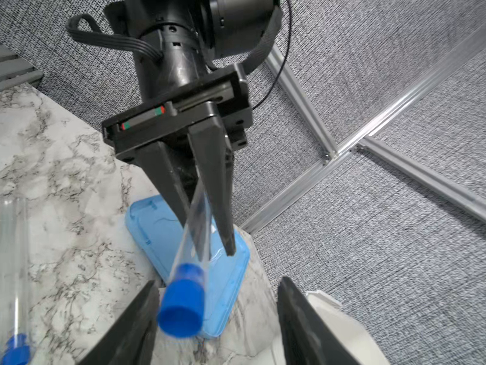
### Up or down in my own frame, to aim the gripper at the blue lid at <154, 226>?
down

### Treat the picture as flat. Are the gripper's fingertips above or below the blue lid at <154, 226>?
below

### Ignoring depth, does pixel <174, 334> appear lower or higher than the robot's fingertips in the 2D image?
lower

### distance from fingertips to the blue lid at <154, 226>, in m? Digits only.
0.304

